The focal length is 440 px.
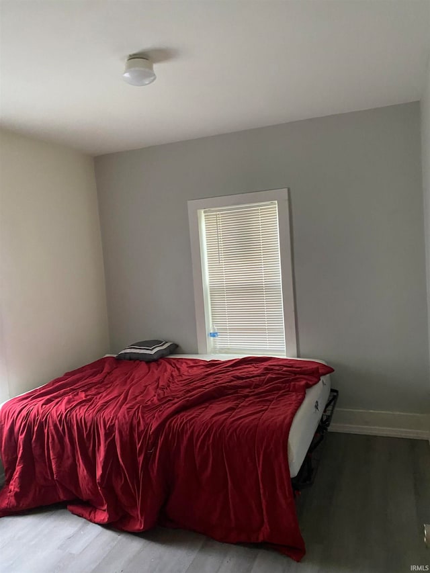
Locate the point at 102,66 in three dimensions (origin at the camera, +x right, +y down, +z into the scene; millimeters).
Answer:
(-577, -1126, 2260)

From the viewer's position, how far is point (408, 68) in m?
2.52

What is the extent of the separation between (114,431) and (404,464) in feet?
6.22

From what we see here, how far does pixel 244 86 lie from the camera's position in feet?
8.71

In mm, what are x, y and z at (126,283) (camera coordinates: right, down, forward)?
(-829, -32, 4137)

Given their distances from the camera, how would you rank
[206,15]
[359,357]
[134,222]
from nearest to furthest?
[206,15] < [359,357] < [134,222]

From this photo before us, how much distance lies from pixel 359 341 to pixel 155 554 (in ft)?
6.68

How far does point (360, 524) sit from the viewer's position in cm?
235

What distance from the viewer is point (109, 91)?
2.59m

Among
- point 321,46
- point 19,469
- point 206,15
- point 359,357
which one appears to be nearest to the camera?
point 206,15

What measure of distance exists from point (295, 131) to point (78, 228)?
6.62 ft

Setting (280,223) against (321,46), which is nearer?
(321,46)

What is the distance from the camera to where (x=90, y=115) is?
9.81 feet

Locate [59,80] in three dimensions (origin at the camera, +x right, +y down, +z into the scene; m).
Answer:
(-0.85, -1.12, 2.40)

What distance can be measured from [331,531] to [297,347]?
1483 millimetres

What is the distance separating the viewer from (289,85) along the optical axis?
8.80ft

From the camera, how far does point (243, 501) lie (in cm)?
223

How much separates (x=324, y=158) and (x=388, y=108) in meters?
0.55

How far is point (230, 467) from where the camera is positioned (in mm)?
2252

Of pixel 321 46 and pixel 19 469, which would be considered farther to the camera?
pixel 19 469

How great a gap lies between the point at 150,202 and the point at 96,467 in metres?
2.29

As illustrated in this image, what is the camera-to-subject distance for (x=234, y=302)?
3.80 meters

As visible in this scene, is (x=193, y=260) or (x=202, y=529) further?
(x=193, y=260)
